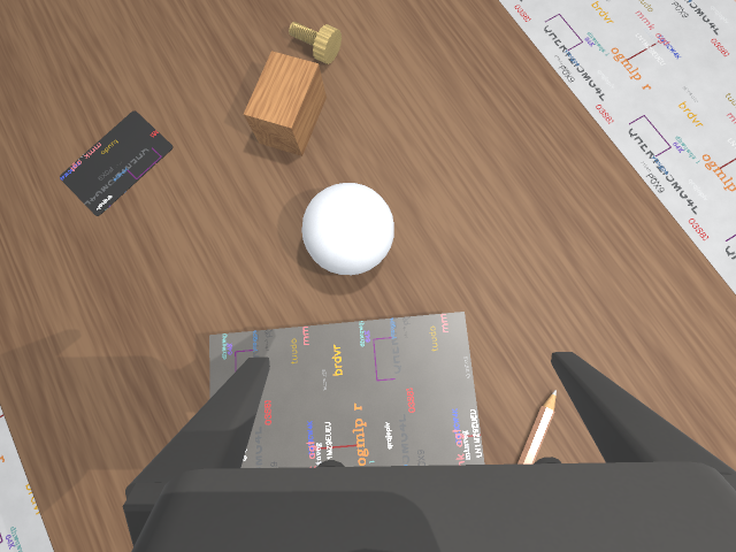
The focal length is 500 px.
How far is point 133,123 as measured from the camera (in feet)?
1.407

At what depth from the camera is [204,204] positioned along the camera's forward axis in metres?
0.408

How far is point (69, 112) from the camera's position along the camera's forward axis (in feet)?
1.431

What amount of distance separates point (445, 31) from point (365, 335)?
27.9cm

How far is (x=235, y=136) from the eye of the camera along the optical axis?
1.382 feet

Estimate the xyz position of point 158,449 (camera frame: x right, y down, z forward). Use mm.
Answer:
(-154, 127, 363)

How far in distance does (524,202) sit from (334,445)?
9.19 inches

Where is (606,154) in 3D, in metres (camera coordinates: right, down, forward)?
(0.191, -0.097, 0.398)

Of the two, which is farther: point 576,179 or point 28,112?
point 28,112

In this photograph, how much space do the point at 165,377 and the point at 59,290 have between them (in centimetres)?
11.6

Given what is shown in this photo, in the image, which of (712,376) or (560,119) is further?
(560,119)

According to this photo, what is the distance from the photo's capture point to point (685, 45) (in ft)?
3.922

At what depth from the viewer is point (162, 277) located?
1.294 feet

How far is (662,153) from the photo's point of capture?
1.133 meters

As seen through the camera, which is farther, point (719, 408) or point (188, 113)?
point (188, 113)

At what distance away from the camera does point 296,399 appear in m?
0.336

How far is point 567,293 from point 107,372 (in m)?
0.354
